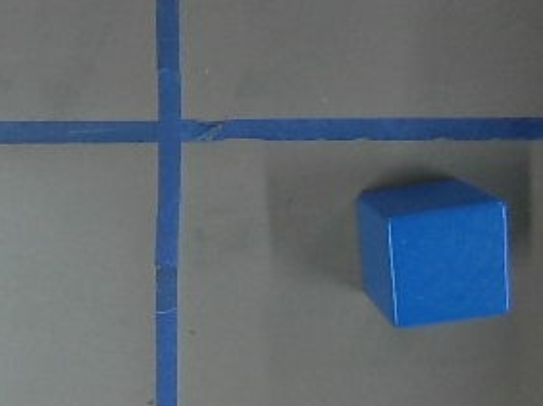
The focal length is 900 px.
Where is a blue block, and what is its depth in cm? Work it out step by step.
Pixel: (436, 239)
Edge pixels: (363, 261), (506, 243)
Apparent size = sqrt((506 - 363)**2 + (261 - 243)**2) = 144 px
Physical size ~ 6.1 cm
Distance from the camera = focal length * physical size / apparent size = 900 * 6.1 / 144 = 38.1 cm
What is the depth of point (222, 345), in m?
0.426
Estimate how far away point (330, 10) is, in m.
0.387
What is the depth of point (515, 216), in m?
0.414
